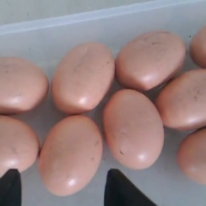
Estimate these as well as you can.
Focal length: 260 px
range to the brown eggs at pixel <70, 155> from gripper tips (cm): 4.5
